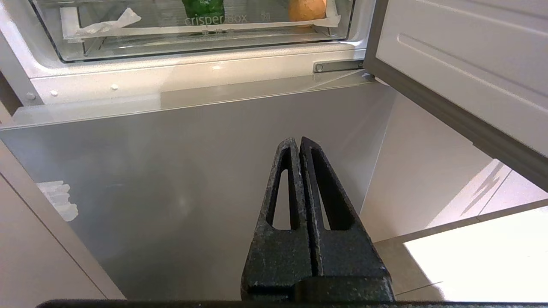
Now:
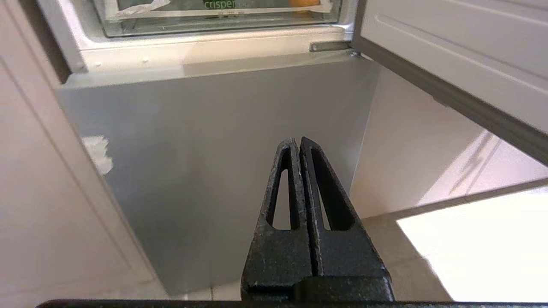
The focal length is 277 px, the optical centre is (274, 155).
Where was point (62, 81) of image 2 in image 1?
[11, 115]
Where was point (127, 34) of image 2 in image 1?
[90, 57]
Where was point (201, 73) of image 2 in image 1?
[183, 104]
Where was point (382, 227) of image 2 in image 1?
[389, 251]
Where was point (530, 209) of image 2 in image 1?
[547, 228]
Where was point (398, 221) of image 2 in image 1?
[406, 244]
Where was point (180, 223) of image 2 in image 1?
[165, 266]
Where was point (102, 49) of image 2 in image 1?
[59, 76]
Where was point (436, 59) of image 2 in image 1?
[483, 98]
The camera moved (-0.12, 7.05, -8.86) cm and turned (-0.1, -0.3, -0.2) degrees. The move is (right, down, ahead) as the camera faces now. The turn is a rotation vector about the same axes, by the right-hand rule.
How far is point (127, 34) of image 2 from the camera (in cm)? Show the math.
In image 1: (90, 57)
Lens distortion: small
With the camera's turn undone = (90, 57) rotated by (0.1, 0.3, 0.2) degrees = (92, 56)
Disparity in x = 92 − 127 = -35 px
Pixels from centre = 92 − 274 = -182 px
Depth = (focal length × move right − pixels from centre × move ahead) ÷ disparity = (277 × (-0.12) − (-182) × (-8.86)) ÷ (-35) = (-33.24 − 1612.52) ÷ (-35) = -1645.76 ÷ (-35) = 47.0 cm
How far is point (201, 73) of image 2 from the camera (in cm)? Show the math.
In image 1: (183, 104)
Lens distortion: small
With the camera's turn undone = (183, 104) rotated by (0.1, 0.3, 0.2) degrees = (185, 103)
Disparity in y = 103 − 73 = 30 px
Pixels from centre = 103 − 155 = -52 px
Depth = (focal length × move down − pixels from centre × move ahead) ÷ disparity = (277 × 7.05 − (-52) × (-8.86)) ÷ 30 = (1952.85 − 460.72) ÷ 30 = 1492.13 ÷ 30 = 49.7 cm
